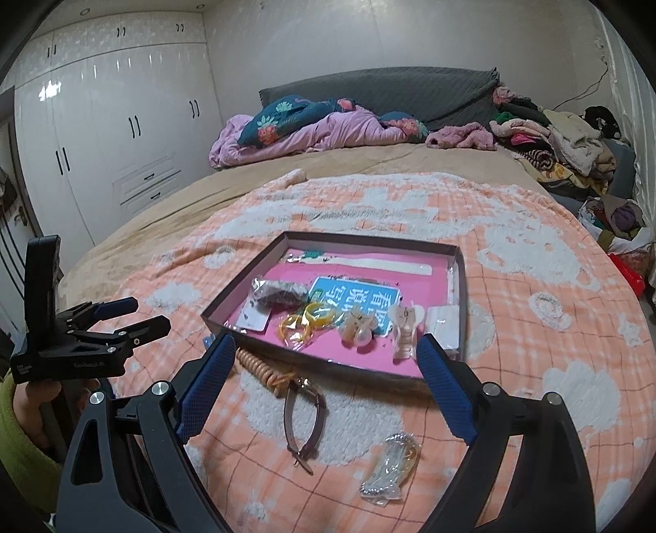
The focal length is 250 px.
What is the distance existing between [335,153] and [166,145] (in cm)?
185.0

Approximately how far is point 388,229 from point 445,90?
1.803m

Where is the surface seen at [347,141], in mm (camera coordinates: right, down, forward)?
(129, -779, 1392)

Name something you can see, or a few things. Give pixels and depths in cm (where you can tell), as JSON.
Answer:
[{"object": "brown watch", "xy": [304, 422], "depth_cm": 21.3}, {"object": "pink floor", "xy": [230, 295], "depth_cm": 34.3}, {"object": "peach spiral cord", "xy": [256, 363]}, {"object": "green sleeve", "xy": [19, 459]}]

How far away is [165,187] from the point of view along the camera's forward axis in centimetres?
203.9

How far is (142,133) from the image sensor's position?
1614 mm

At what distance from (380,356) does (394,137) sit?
144.9cm

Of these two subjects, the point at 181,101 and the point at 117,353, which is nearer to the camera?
the point at 117,353

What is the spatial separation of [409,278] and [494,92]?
1994 millimetres

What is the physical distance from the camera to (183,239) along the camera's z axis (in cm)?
63.6

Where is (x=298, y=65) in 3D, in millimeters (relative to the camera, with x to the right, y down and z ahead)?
(-263, -1965, 1828)

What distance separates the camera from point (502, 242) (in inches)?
15.22

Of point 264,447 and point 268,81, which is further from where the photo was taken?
point 268,81

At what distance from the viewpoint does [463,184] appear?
2.104 feet

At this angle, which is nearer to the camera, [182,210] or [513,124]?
[182,210]

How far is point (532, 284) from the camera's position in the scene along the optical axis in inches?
11.20

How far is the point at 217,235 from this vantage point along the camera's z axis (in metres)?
0.597

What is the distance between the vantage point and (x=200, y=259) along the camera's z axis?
50.1cm
